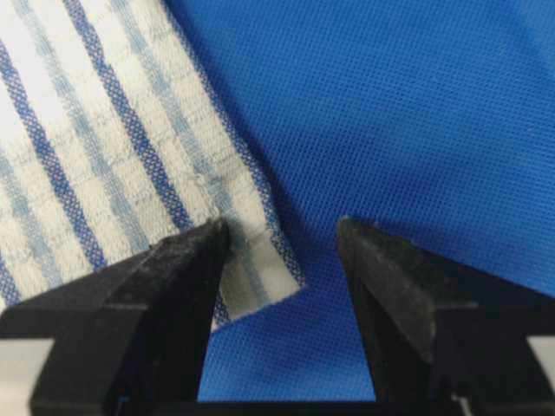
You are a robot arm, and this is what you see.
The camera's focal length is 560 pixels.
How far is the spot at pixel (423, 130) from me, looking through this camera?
about 16.4 centimeters
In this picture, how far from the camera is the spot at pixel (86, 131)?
about 16.4 centimeters
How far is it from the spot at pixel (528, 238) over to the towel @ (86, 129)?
about 13.1 centimeters
